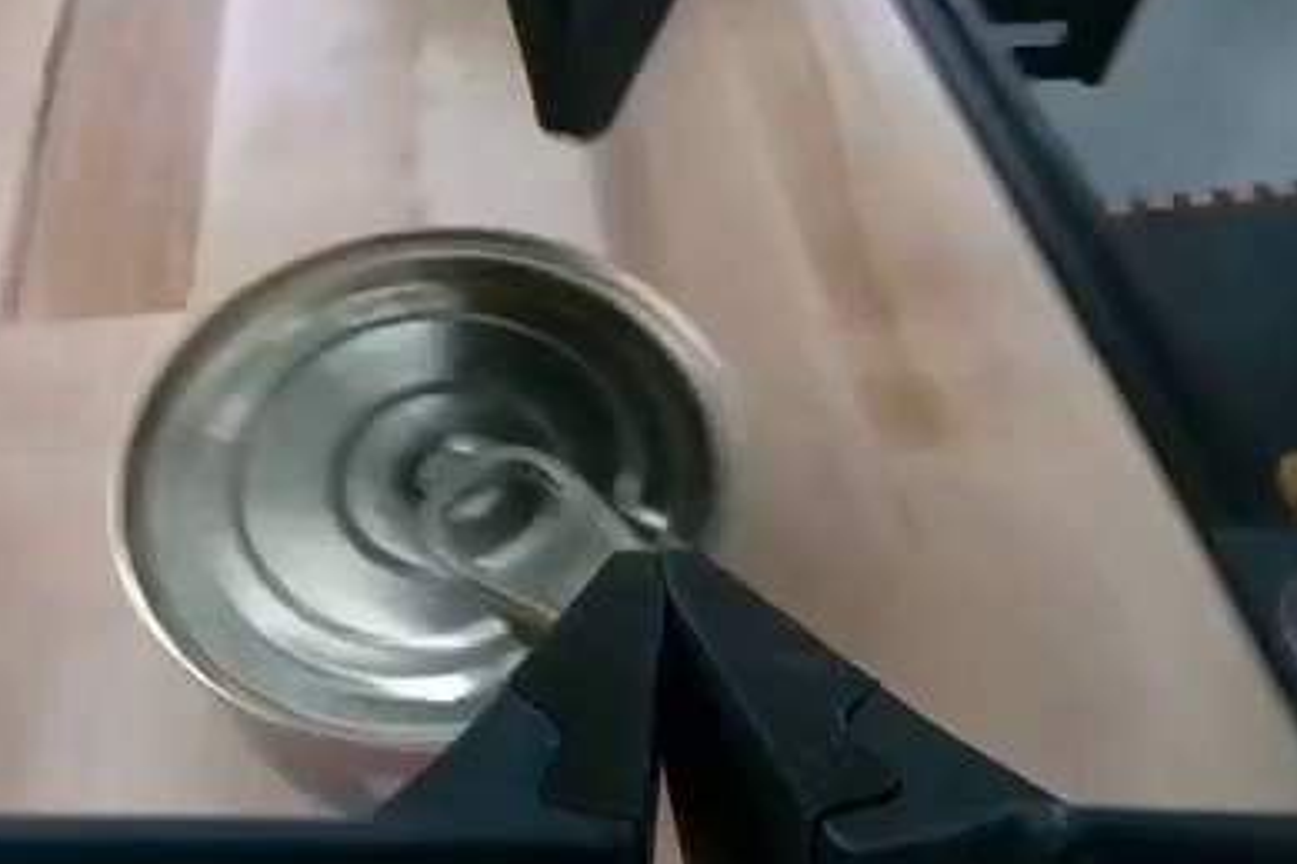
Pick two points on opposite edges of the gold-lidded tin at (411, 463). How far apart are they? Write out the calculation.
Physical size ≈ 8.0 cm
Edges: (172, 650), (638, 288)
Size in the image = √((638 - 172)² + (650 - 288)²) = 590 px
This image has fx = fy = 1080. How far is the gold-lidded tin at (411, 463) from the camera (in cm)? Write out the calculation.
Depth = focal length × physical size / size in the image = 1080 × 8.0 / 590 = 14.6 cm
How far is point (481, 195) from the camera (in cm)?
24.3
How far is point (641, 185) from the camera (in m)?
0.246
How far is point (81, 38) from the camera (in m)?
0.280
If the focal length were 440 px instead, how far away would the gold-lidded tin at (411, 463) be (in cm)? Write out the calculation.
Depth = focal length × physical size / size in the image = 440 × 8.0 / 590 = 6.0 cm
